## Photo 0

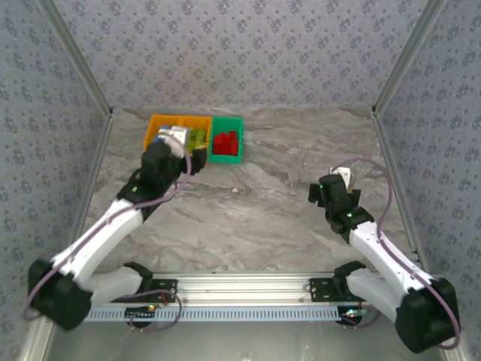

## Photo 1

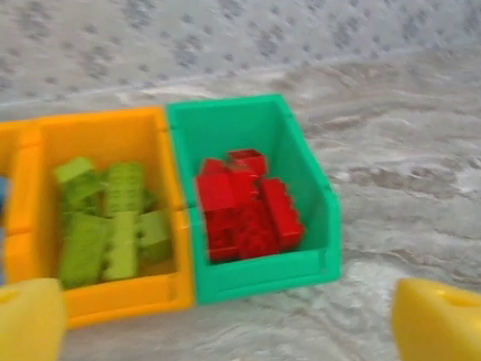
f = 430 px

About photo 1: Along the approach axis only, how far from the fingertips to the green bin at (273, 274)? 19.4 cm
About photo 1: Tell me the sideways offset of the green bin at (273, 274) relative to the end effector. Right 3.8 cm
